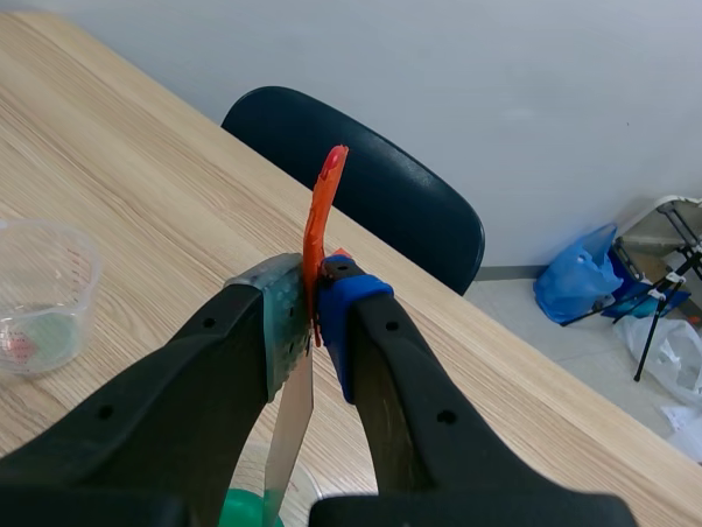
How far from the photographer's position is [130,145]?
0.57 meters

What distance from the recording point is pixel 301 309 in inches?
4.82

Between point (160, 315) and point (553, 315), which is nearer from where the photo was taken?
point (160, 315)

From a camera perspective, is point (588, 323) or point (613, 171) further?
point (588, 323)

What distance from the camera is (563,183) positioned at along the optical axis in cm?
151.1

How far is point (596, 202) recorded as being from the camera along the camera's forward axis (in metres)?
1.66

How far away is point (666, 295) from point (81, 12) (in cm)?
196.5

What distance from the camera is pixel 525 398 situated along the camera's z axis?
0.50m

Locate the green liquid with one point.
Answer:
[247, 520]

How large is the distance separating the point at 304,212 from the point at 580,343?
164.5 centimetres

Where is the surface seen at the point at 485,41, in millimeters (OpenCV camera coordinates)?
(305, -504, 1018)

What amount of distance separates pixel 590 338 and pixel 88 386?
6.451 ft

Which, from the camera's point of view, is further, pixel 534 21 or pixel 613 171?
pixel 613 171

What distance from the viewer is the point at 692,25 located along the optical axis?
1.16m

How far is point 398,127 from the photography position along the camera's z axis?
1.13 metres

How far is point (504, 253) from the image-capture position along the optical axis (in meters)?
1.74

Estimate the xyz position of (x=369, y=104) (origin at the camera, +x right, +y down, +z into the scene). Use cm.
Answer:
(4.2, -37.0, 105.6)

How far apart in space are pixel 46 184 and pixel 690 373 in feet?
7.08
